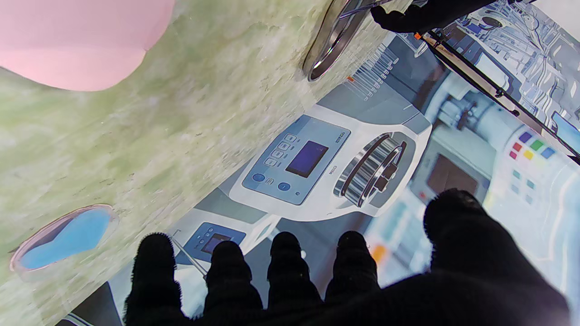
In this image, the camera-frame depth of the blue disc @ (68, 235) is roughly 23.2 cm.
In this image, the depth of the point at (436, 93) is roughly 104.1 cm.
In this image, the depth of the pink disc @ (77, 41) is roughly 12.1 cm.
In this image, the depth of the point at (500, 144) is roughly 99.4 cm.
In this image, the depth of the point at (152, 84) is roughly 18.6 cm.
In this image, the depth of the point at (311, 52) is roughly 38.7 cm.
